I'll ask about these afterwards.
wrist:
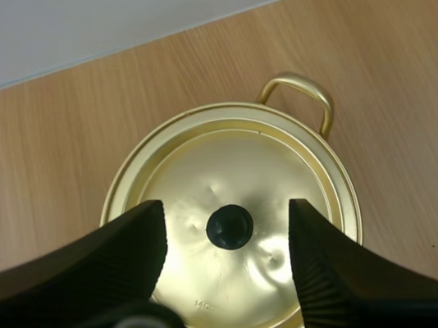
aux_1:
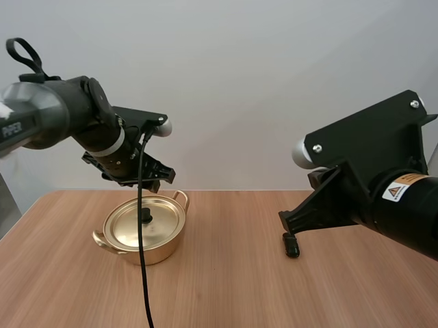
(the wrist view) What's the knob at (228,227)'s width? about 27mm
